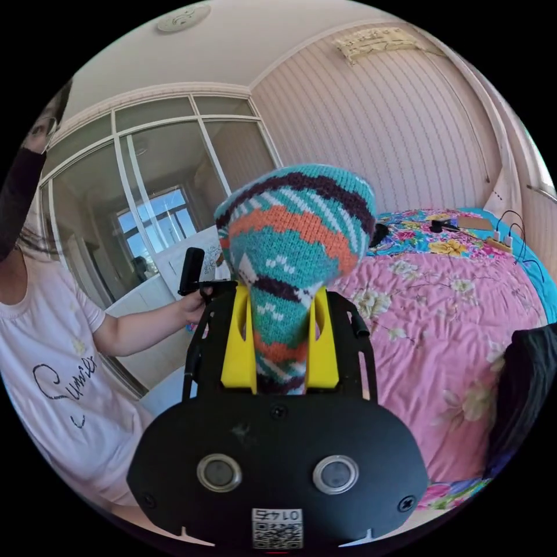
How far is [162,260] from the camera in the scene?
43.26 inches

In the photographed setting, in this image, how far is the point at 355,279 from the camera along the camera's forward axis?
23.80 inches

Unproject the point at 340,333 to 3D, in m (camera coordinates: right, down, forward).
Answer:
(0.033, 0.026, 0.077)

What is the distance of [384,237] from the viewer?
84.9 centimetres

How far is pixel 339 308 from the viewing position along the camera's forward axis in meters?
0.092

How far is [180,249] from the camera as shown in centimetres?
117.4

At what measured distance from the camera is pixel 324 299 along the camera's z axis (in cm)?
9.7

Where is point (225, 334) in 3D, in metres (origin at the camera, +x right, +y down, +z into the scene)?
(-0.026, 0.026, 0.078)

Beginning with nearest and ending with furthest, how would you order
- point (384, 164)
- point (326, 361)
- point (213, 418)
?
point (213, 418) → point (326, 361) → point (384, 164)

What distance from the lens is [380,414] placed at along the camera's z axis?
39 mm

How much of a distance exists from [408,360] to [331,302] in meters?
0.332

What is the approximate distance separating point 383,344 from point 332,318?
34.9 cm

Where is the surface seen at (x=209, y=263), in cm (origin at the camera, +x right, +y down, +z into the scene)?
(-53.7, -16.5, 122.5)

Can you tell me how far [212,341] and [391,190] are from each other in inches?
69.37

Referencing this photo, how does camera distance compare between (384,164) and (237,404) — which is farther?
(384,164)

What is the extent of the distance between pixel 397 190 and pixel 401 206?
0.161m

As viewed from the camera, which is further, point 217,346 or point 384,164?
point 384,164

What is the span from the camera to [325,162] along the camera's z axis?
1315 mm

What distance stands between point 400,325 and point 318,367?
415 millimetres

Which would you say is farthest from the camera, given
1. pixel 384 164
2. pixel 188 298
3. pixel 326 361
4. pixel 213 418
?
pixel 384 164

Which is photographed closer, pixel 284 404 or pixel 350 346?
pixel 284 404

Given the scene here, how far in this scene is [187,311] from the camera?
1.120 ft

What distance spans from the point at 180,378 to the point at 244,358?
53.2 centimetres
